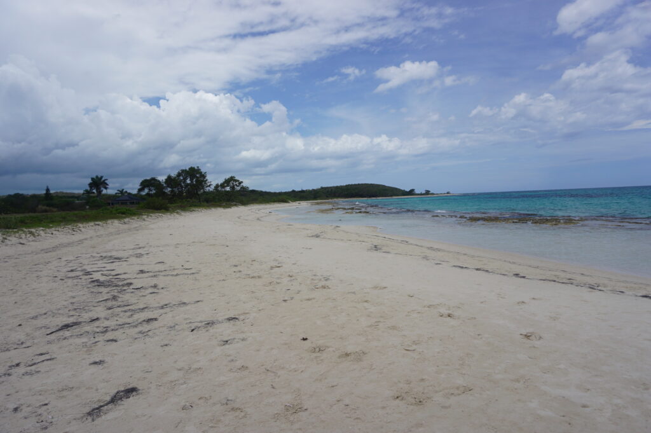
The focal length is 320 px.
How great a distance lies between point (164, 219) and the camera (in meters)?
31.7

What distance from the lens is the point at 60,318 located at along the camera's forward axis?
5125mm

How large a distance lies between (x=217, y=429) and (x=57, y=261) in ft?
36.3

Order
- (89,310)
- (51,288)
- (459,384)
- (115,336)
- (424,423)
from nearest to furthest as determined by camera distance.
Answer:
(424,423), (459,384), (115,336), (89,310), (51,288)

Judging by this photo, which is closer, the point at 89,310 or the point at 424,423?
the point at 424,423

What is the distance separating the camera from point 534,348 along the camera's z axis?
157 inches

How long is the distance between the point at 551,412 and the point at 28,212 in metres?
41.8

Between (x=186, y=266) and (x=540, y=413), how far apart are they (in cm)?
817

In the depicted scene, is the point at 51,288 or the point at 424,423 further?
the point at 51,288

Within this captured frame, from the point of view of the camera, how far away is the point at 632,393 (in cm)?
310

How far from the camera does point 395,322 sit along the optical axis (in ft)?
15.8

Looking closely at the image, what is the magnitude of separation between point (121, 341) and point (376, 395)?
341 cm

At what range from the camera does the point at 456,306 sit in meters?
5.46

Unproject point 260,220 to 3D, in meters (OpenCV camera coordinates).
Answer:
(-6.40, 0.37, 31.64)

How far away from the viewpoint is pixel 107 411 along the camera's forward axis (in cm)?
290

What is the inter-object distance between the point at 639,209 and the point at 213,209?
181 feet

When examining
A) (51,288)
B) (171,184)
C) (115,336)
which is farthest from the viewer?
(171,184)

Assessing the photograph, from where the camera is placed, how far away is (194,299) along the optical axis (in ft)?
19.5

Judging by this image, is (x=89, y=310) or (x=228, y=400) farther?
(x=89, y=310)

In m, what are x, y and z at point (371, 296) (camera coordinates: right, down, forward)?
(0.86, 1.50, 6.04)

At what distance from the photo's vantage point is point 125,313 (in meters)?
5.32

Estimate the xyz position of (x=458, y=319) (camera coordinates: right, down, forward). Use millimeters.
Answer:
(2026, 1567, 4898)

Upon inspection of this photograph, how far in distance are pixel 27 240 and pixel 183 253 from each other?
1029 cm
